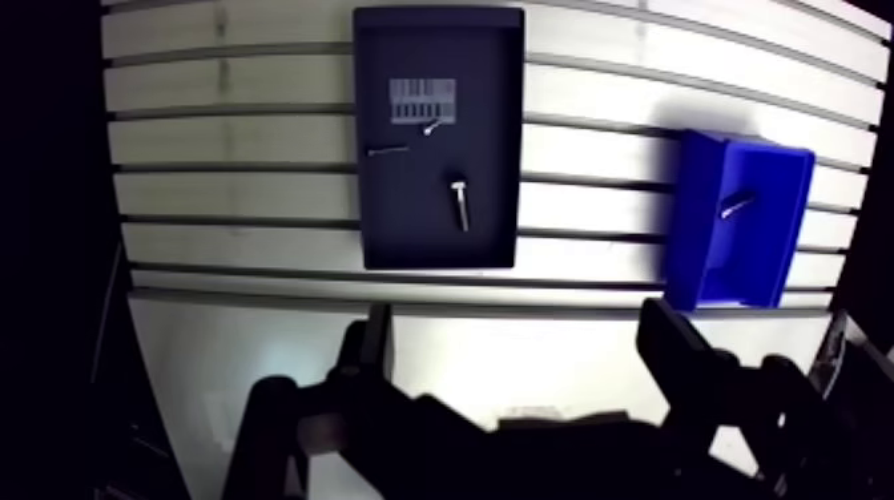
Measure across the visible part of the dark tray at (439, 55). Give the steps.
Physical span ≈ 12.8 cm
Edge pixels: (357, 137), (520, 137)
Apparent span = 520 - 357 = 163 px
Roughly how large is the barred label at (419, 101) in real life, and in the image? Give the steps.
Physical span ≈ 5.0 cm
Edge pixels: (390, 101), (454, 101)
Apparent span = 454 - 390 = 64 px
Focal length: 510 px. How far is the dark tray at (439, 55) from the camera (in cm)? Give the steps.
Depth = focal length * physical span / apparent span = 510 * 12.8 / 163 = 40.0 cm
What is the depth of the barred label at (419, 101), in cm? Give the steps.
Depth = focal length * physical span / apparent span = 510 * 5.0 / 64 = 39.8 cm
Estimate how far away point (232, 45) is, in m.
0.375
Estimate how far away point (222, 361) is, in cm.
48.0
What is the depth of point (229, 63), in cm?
37.6
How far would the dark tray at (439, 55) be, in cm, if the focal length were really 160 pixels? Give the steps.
Depth = focal length * physical span / apparent span = 160 * 12.8 / 163 = 12.6 cm
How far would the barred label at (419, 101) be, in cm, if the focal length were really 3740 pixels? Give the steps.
Depth = focal length * physical span / apparent span = 3740 * 5.0 / 64 = 292.2 cm
